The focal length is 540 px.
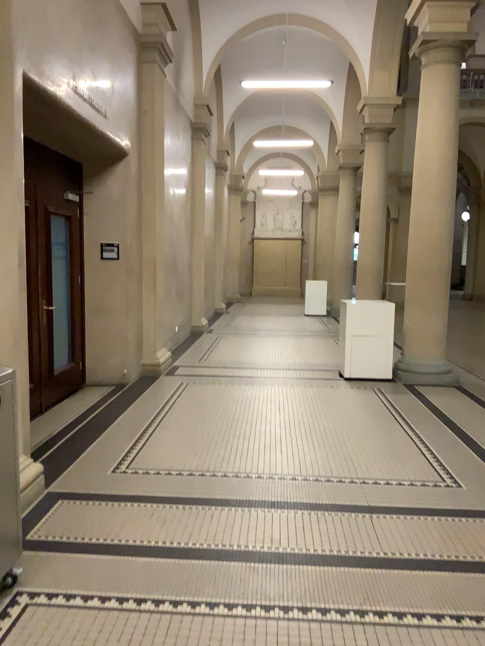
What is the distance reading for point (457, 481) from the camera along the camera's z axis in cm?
371

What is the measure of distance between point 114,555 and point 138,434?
1963 millimetres

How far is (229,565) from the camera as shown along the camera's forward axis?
2.61 metres

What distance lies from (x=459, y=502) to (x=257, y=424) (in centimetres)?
194

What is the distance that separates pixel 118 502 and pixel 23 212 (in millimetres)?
1860

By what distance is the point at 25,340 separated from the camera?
11.1ft

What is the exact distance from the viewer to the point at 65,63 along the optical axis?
14.1ft

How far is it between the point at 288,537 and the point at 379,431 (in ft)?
6.73

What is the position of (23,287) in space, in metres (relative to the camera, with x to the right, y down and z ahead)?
(-1.36, -0.21, 3.31)

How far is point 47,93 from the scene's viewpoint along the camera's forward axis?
4.03m

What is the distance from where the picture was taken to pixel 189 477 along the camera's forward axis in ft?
12.2

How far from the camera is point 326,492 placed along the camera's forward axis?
348 cm

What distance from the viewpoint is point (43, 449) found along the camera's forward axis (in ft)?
13.8

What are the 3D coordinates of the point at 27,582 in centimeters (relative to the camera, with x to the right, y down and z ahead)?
(-98, 120, 245)

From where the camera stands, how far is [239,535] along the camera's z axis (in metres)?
2.94

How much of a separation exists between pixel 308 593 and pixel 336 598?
12 centimetres

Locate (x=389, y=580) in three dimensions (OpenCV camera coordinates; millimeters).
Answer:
(661, 1179, 2443)
